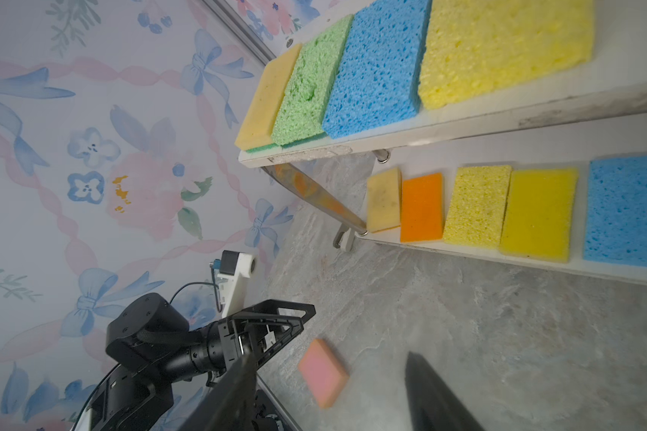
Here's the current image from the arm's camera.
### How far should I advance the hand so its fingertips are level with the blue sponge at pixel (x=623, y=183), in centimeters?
21.4 cm.

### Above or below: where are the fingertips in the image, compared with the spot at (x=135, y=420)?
Above.

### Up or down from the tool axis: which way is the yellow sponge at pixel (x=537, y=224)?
Down.

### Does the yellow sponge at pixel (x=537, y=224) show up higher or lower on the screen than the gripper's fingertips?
Higher.

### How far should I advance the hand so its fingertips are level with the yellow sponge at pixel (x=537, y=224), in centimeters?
22.6 cm.

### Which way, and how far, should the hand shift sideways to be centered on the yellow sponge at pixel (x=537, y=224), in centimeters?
27.0 cm to the right.

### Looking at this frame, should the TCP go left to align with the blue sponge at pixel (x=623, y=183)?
No.

